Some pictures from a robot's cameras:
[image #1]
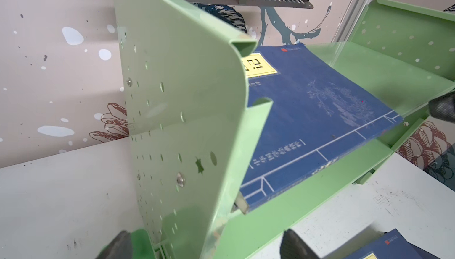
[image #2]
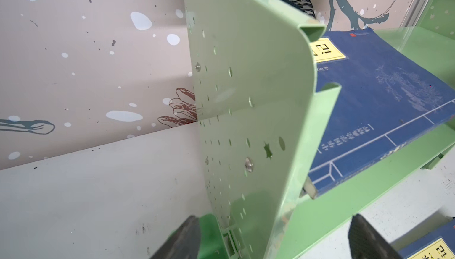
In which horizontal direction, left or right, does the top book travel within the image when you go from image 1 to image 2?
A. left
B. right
B
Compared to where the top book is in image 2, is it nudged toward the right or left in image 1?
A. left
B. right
A
